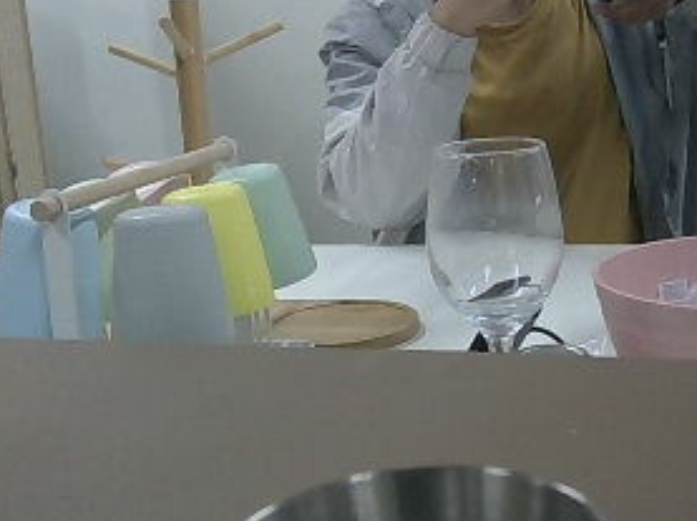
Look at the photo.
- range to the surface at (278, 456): 47.4 centimetres
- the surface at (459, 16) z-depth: 109.5 centimetres
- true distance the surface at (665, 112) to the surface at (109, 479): 96.9 centimetres
